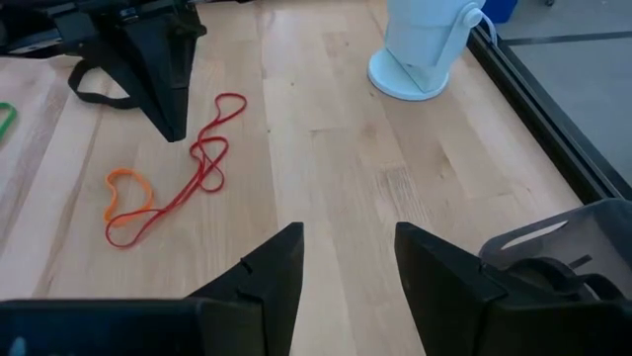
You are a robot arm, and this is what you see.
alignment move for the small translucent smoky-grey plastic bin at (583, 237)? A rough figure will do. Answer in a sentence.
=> I'd say 198 millimetres right and 74 millimetres down.
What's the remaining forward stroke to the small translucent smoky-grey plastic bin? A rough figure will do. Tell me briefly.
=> Roughly 121 millimetres ahead of the tips.
